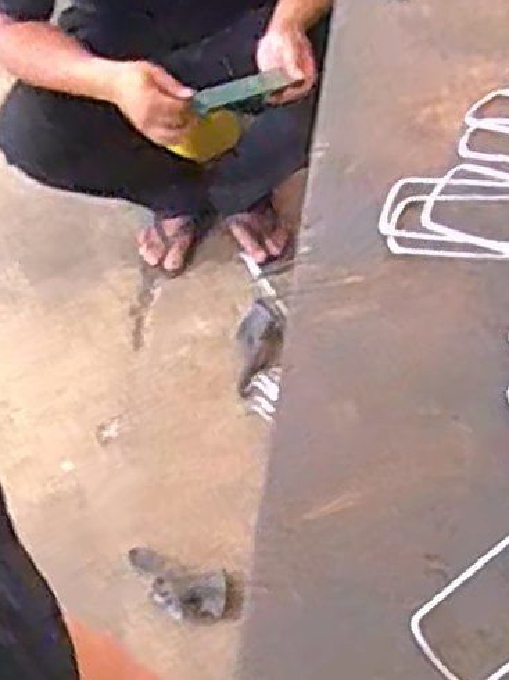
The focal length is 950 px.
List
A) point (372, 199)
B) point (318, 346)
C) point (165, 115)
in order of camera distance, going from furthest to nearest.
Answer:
point (165, 115) > point (372, 199) > point (318, 346)

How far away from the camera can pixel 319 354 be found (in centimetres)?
68.6

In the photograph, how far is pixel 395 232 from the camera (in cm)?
73.9

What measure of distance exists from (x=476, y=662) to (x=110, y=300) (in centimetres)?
138.6

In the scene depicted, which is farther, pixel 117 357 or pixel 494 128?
pixel 117 357

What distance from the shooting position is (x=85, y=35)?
1.610 m

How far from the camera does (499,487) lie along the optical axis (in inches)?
24.19

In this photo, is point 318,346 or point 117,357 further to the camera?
point 117,357

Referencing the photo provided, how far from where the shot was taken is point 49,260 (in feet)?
6.125

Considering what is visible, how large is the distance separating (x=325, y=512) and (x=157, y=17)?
117.8 cm

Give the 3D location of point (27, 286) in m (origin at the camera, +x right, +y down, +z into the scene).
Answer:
(-0.445, -0.102, 1.877)

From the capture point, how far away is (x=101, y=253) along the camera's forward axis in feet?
6.050

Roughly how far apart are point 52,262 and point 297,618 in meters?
1.400

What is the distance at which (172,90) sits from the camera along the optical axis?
4.757ft

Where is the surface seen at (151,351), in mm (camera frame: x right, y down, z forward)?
(-195, 24, 1818)

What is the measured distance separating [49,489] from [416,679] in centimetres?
112.6

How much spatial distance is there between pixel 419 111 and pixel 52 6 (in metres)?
0.988

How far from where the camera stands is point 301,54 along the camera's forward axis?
1430mm

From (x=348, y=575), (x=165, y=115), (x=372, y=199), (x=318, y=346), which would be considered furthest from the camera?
(x=165, y=115)

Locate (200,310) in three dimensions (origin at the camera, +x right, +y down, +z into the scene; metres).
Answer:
(-0.102, -0.054, 1.807)

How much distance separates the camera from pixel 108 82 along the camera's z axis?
1.461 m

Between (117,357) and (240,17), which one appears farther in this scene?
(117,357)

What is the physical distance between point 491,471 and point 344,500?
3.94 inches
